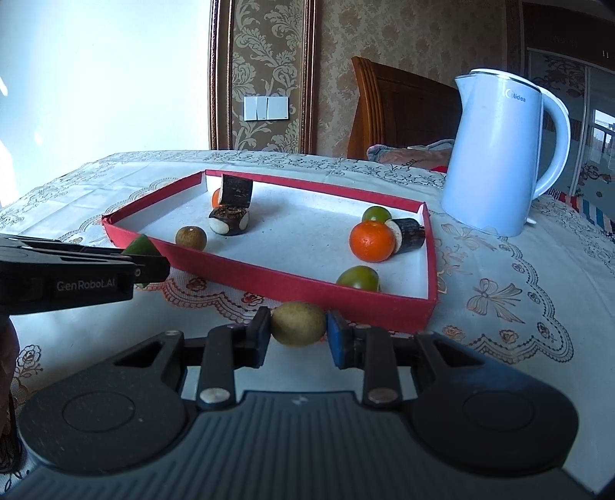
1. The small brown longan-like fruit near [299, 323] and the tray wall near [346, 296]: distance, in mm?
65 millimeters
2. please estimate depth for the tray wall near [346, 296]
In mm, please.
186 millimeters
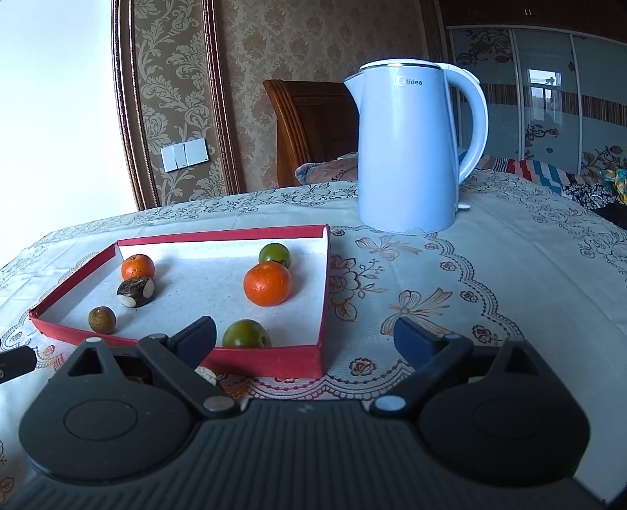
3. The blue kettle near [408, 149] and the green fruit near [247, 334]: distance, in mm?
291 millimeters
4. please estimate depth for the surface at [115, 450]
In mm, please.
35 millimeters
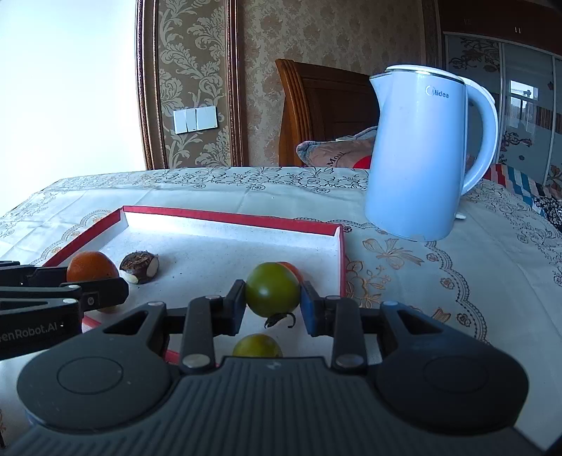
5. The tomato near [272, 289] and the surface at [83, 85]: distance, in mm?
995 millimeters
6. please estimate depth for the tomato near [272, 289]
In mm, please.
125 millimeters
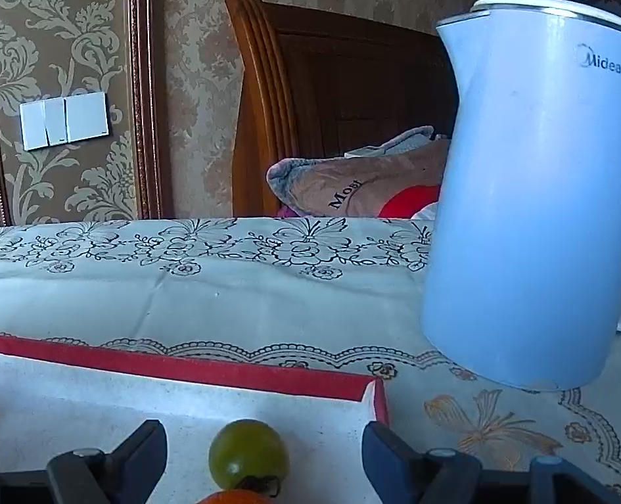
7. The surface at [381, 26] and the green fruit near [248, 453]: distance, in mm?
1530 millimeters
8. please estimate depth for the green fruit near [248, 453]
In mm, please.
181 millimeters
